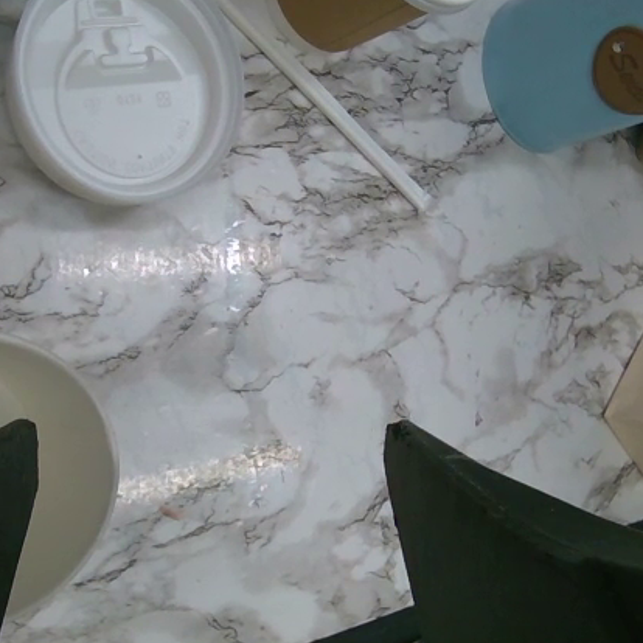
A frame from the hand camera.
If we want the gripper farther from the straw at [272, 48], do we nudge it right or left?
left
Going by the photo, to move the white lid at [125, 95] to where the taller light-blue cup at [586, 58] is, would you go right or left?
right
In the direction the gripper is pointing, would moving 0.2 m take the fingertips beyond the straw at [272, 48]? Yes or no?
no
